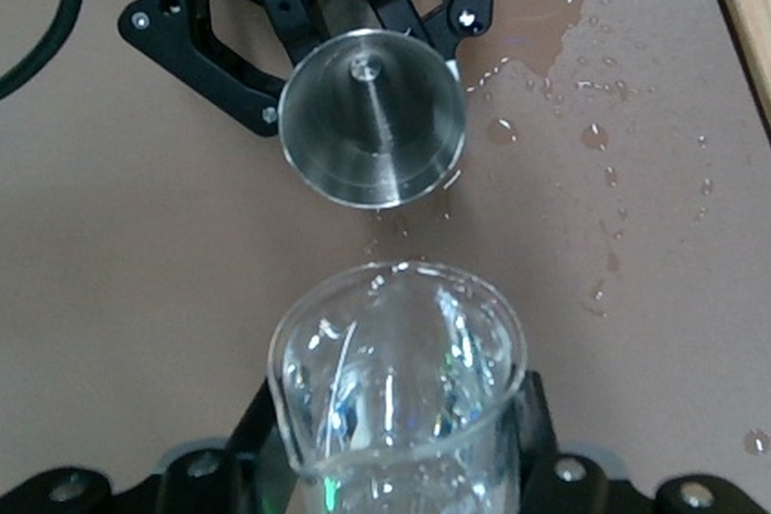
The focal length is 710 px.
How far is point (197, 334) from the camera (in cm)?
33.8
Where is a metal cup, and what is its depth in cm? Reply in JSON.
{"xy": [372, 119], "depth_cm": 16.8}
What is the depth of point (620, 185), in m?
0.307
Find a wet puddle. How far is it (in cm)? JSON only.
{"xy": [533, 13], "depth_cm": 29.9}
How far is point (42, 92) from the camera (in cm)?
32.6
